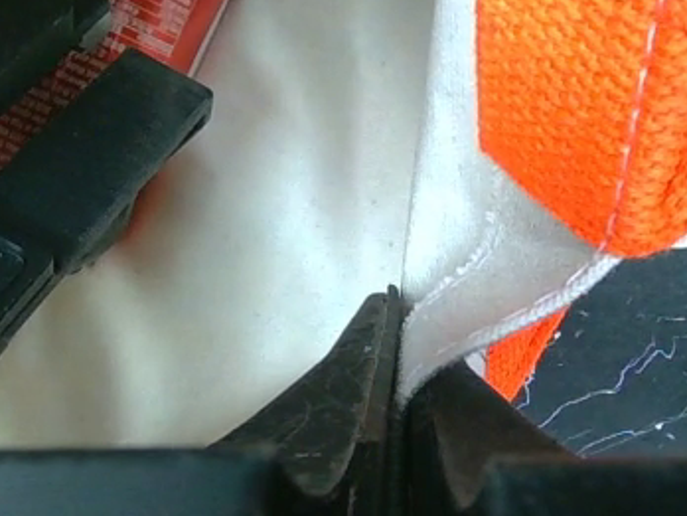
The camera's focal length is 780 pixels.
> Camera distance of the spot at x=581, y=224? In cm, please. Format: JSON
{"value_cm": 9.3}
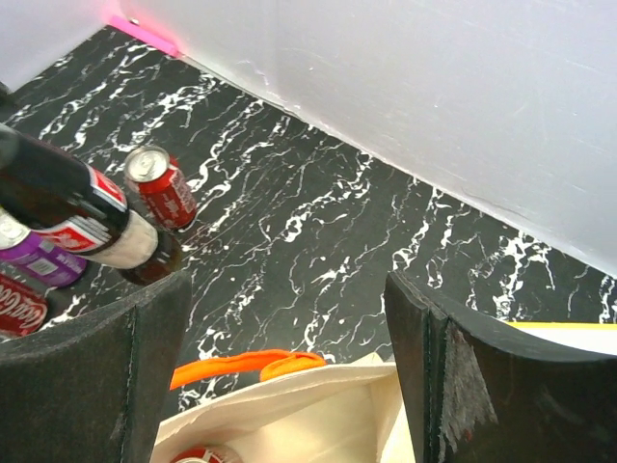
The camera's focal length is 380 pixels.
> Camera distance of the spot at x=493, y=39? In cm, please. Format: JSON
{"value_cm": 39.5}
